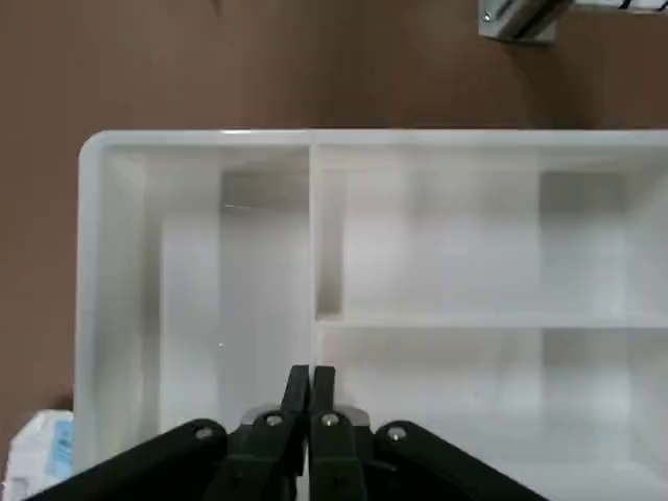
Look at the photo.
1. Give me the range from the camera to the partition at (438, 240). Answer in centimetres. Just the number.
19.1
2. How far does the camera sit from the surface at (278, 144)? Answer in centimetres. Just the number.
16.6
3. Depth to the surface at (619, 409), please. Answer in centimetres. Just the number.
17.3
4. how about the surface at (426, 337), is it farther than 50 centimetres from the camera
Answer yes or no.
no
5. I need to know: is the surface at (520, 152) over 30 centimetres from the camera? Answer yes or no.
no
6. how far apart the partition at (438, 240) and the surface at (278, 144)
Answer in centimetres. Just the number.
8.6
